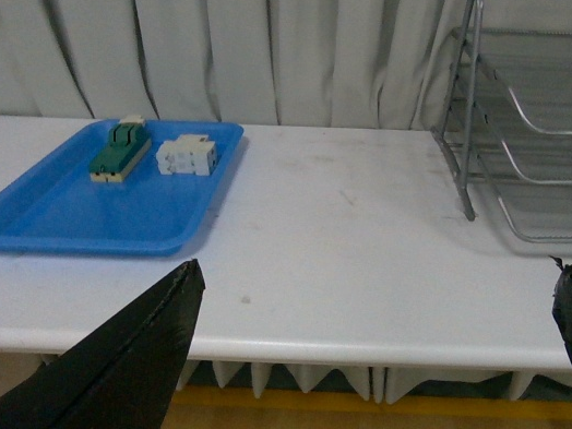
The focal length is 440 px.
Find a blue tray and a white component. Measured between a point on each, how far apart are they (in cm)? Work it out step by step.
Blue tray: pixel (106, 193), depth ≈ 59.5 cm
White component: pixel (187, 155), depth ≈ 62.8 cm
Gap in the image plane ≈ 11.4 cm
Depth gap = 62.8 − 59.5 = 3.3 cm
Total distance = √(gap in the image plane² + depth gap²) = √(11.4² + 3.3²) = 11.9 cm
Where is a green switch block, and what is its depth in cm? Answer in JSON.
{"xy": [119, 149], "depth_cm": 64.2}
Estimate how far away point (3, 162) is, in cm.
66.6
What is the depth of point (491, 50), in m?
0.662
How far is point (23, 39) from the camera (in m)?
0.701
